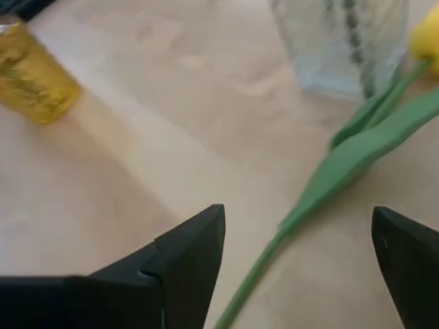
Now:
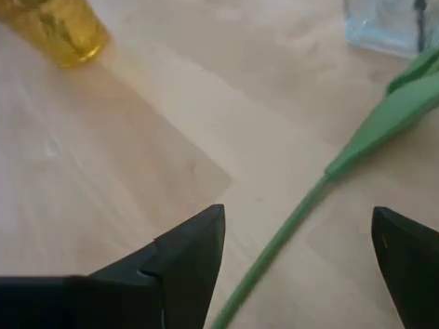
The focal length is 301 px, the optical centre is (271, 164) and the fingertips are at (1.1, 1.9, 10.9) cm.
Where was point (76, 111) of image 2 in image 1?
[49, 168]
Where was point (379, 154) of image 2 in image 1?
[330, 206]
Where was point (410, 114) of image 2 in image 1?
[355, 167]
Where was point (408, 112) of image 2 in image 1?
[353, 165]
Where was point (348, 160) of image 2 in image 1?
[298, 216]
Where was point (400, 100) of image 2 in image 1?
[344, 154]
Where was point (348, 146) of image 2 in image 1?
[300, 200]
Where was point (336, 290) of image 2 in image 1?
out of view
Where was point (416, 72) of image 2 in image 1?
[358, 123]
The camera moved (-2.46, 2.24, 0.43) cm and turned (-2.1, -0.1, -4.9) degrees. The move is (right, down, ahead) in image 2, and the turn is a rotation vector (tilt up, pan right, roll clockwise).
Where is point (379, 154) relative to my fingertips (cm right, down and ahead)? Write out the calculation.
In image 1: (330, 206)
Lens distortion: small
With the camera's turn undone = (330, 206) rotated by (2.1, 0.1, 4.9) degrees = (327, 200)
Shift in x = 327 − 379 = -52 px
Pixels from centre = 327 − 271 = 56 px
Depth = (focal length × move right − pixels from centre × move ahead) / shift = (301 × (-2.46) − 56 × 0.43) / (-52) = (-740.46 − 24.08) / (-52) = -764.54 / (-52) = 14.7 cm
Right of the camera = (x − centre x) × depth / focal length = (379 − 271) × 14.7 / 301 = 5.3 cm
Down from the camera = (y − centre y) × depth / focal length = (154 − 164) × 14.7 / 301 = -0.5 cm
Offset = (right, down, depth) − fingertips = (5.3, -0.5, 14.7) − (1.1, 1.9, 10.9) = (4.2, -2.4, 3.8) cm
Between the fingers? no
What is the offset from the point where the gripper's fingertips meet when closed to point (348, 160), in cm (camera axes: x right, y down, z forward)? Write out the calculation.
In image 1: (298, 216)
Lens distortion: small
With the camera's turn undone = (298, 216) rotated by (2.1, 0.1, 4.9) degrees = (294, 207)
Shift in x = 294 − 348 = -54 px
Pixels from centre = 294 − 271 = 23 px
Depth = (focal length × move right − pixels from centre × move ahead) / shift = (301 × (-2.46) − 23 × 0.43) / (-54) = (-740.46 − 9.89) / (-54) = -750.35 / (-54) = 13.9 cm
Right of the camera = (x − centre x) × depth / focal length = (348 − 271) × 13.9 / 301 = 3.6 cm
Down from the camera = (y − centre y) × depth / focal length = (160 − 164) × 13.9 / 301 = -0.2 cm
Offset = (right, down, depth) − fingertips = (3.6, -0.2, 13.9) − (1.1, 1.9, 10.9) = (2.5, -2.1, 3.0) cm
Between the fingers? no
